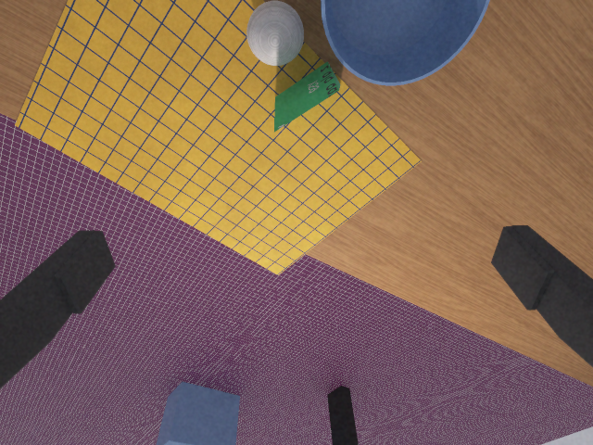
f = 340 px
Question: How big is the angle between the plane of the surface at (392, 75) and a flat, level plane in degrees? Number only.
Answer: 84

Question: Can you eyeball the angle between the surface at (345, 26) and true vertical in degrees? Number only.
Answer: 89

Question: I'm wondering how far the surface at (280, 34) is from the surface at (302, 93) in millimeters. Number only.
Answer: 47

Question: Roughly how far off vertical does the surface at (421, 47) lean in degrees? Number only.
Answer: 21

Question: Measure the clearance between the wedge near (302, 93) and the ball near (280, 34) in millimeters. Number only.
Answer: 23

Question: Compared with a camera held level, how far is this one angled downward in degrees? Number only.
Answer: 50

